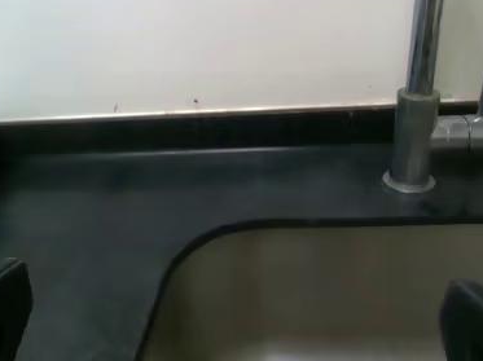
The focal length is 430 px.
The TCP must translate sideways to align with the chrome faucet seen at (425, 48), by 16.1 centimetres to the right.
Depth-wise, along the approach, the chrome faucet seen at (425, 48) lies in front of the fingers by 30.0 centimetres.
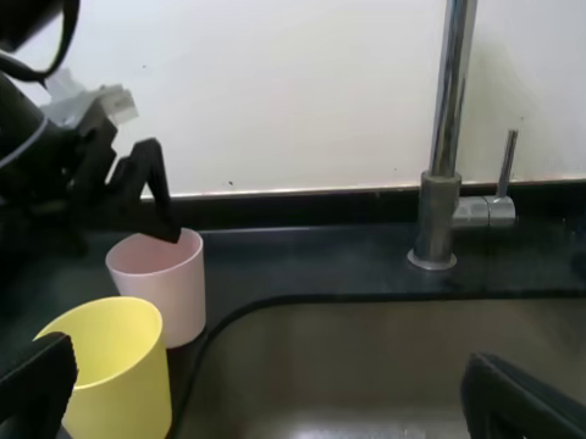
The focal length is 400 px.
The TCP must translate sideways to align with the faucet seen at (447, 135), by 16.2 centimetres to the right.
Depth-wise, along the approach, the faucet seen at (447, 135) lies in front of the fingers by 30.0 centimetres.
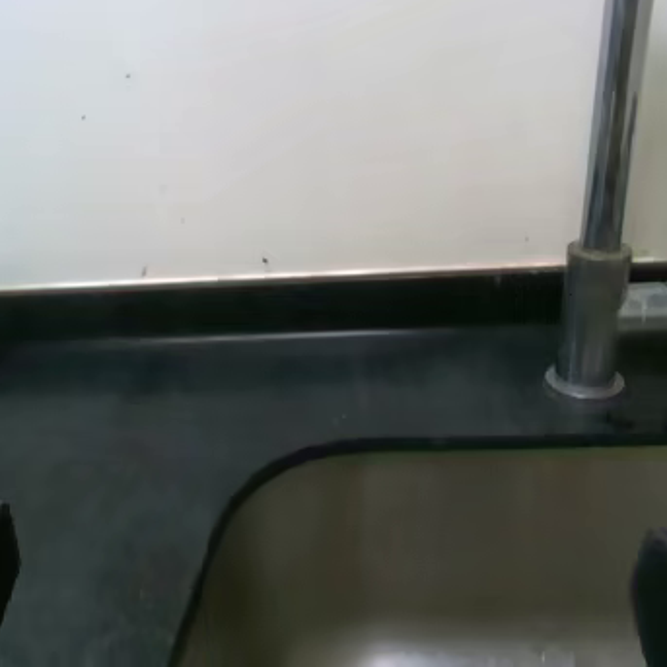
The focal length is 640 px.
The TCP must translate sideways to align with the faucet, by 16.4 centimetres to the right.
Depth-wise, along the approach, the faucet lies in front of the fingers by 30.0 centimetres.
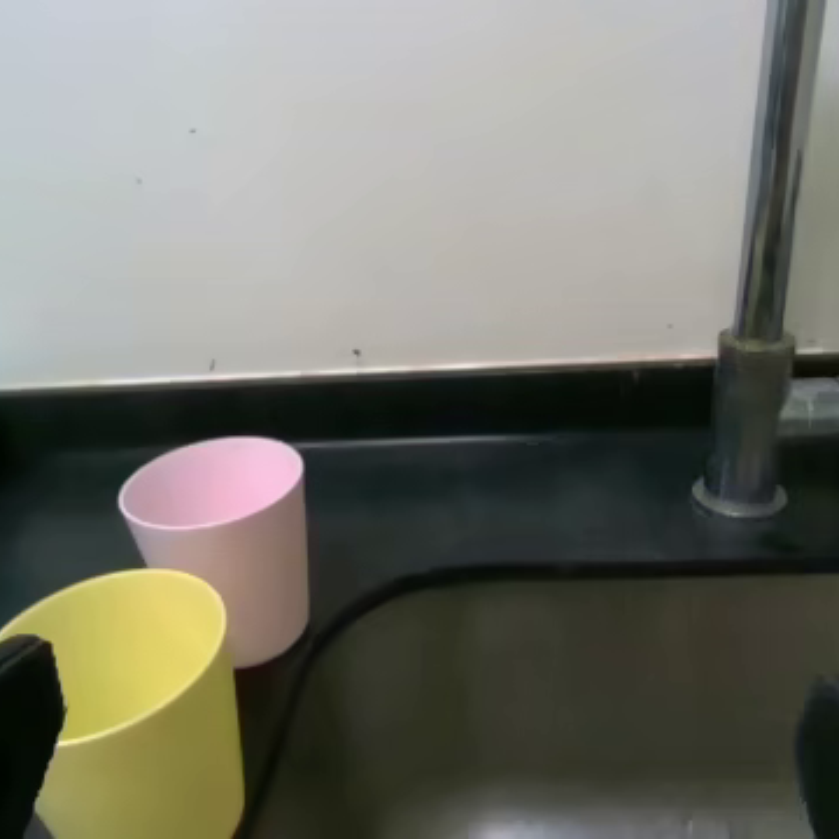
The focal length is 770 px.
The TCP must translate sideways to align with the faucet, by 16.2 centimetres to the right.
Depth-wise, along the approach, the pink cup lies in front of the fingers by 16.6 centimetres.
